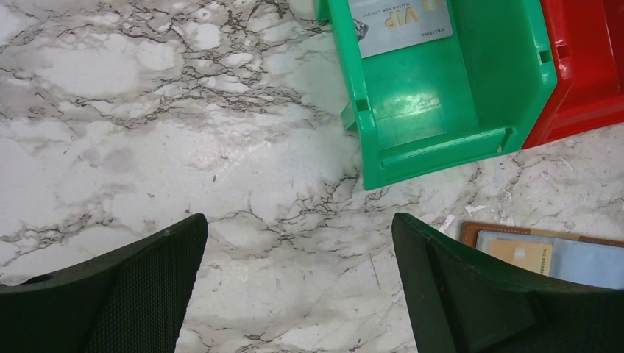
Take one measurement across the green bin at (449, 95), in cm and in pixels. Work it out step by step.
Actual size ≈ 12.1 cm
Edge pixels: (348, 93), (548, 43)
Size in pixels = √((548 − 348)² + (93 − 43)²) = 206 px
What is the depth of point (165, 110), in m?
0.263
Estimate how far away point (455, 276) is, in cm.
8.5
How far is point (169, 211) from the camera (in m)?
0.268
